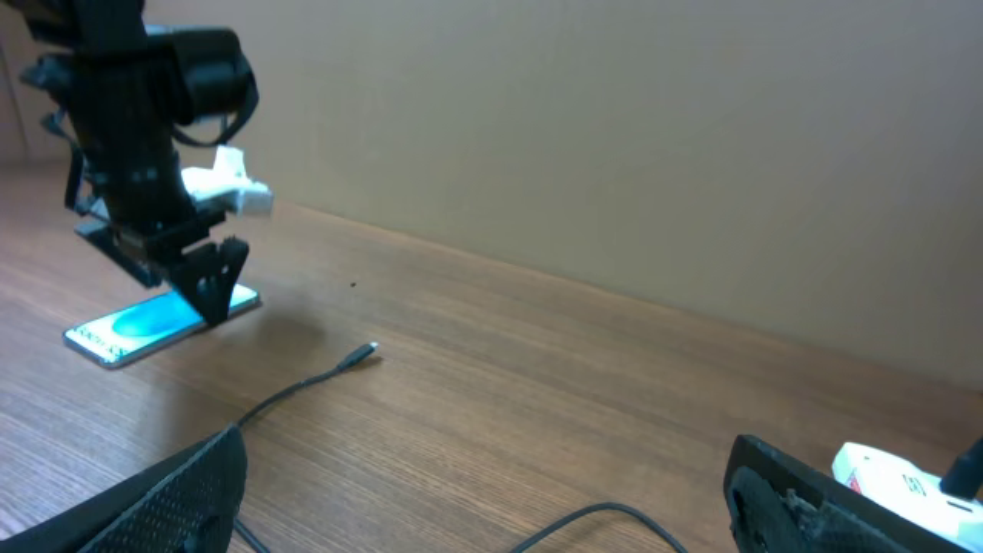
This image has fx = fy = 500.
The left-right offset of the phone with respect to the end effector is 304 millimetres left.
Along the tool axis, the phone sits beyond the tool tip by 272 millimetres.
